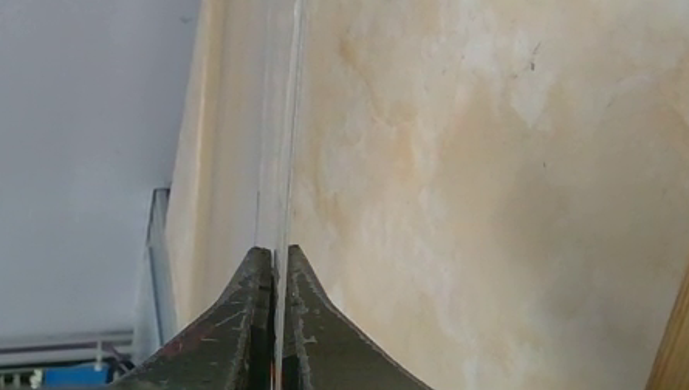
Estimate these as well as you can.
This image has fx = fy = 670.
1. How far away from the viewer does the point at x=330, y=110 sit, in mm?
About 254 millimeters.
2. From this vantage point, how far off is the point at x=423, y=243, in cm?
About 19.3 centimeters from the camera.
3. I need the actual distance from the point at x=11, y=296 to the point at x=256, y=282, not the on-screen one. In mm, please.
My estimate is 741 millimeters.
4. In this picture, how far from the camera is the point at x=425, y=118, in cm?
I'd say 19.1 centimeters.
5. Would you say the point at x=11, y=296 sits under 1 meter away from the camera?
Yes
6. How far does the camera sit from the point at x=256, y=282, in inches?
That's 4.6 inches.
